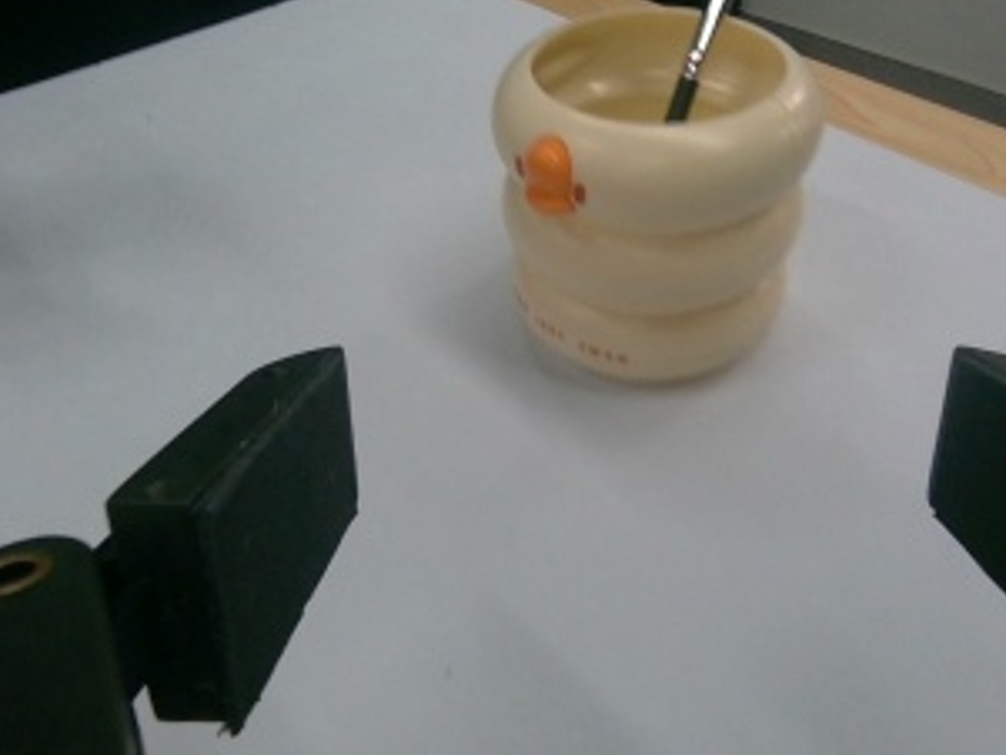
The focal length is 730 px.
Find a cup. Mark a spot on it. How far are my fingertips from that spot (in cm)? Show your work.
Where the fingertips would meet: pixel (631, 395), depth: about 11.2 cm
Cup: pixel (653, 202), depth: about 19.8 cm
Ahead = object depth - fingertip depth = 19.8 - 11.2 = 8.6 cm
Right of the fingertips: about 1.3 cm
Down from the fingertips: about -4.8 cm
Distance = sqrt(ahead^2 + right^2 + down^2) = sqrt(8.6^2 + 1.3^2 + (-4.8)^2) = 9.9 cm
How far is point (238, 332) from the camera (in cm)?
28.9
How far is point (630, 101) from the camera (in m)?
0.267
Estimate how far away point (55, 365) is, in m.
0.280
